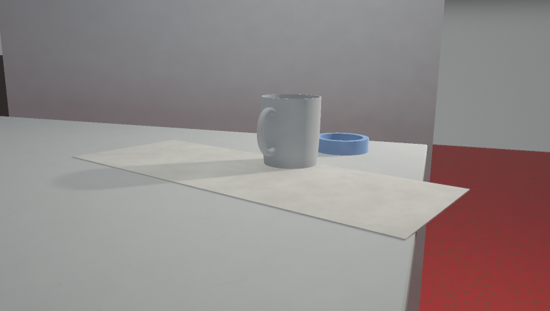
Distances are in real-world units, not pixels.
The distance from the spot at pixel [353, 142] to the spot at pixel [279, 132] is 17.2 centimetres.
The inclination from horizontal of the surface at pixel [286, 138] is 88°.
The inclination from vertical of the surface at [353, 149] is 0°.
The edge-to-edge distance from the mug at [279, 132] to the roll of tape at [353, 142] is 5.9 centimetres.
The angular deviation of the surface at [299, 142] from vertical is 3°.
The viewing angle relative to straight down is 78°.
